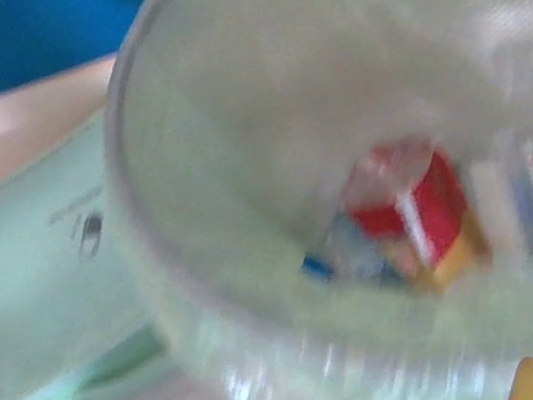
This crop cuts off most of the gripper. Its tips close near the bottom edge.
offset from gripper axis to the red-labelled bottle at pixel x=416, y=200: Right: 9.5 cm, down: 8.1 cm.
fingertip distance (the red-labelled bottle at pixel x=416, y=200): 24.4 cm.
